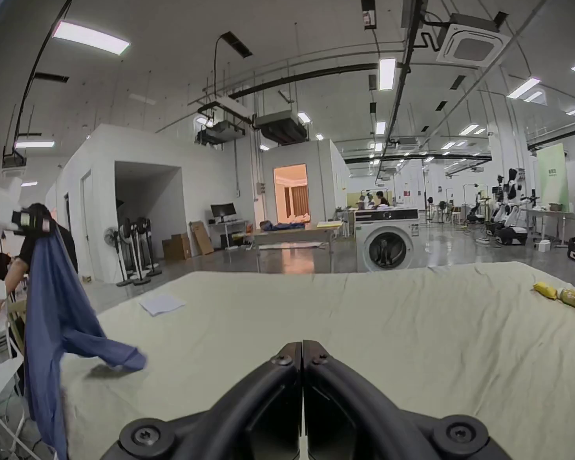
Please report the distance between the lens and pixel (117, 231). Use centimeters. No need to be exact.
Pixel (117, 231) sits about 345 cm away.
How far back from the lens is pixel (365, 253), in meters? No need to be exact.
About 1.95 m from the camera.
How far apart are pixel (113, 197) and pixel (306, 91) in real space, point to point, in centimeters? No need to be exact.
I get 700 cm.
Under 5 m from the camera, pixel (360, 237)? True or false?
True.
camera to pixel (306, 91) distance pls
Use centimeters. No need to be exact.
719 cm or so.
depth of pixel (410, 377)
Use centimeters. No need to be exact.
About 33 cm.
